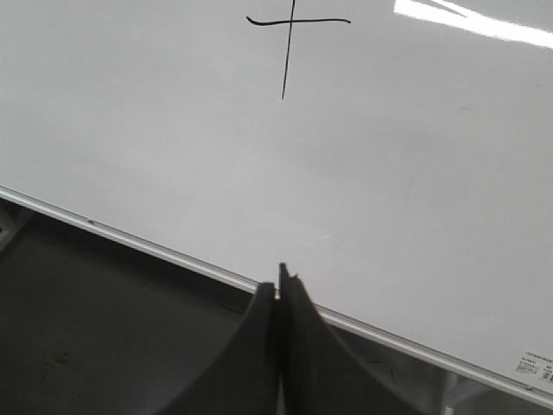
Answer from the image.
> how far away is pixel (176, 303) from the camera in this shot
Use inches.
About 47.4 inches
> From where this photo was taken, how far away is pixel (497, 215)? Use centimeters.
About 38.4 centimeters
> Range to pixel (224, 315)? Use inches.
About 46.7 inches
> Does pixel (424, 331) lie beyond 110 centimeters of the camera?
No
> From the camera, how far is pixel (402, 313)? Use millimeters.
About 450 millimeters
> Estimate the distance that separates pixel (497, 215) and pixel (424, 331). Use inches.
About 5.8 inches
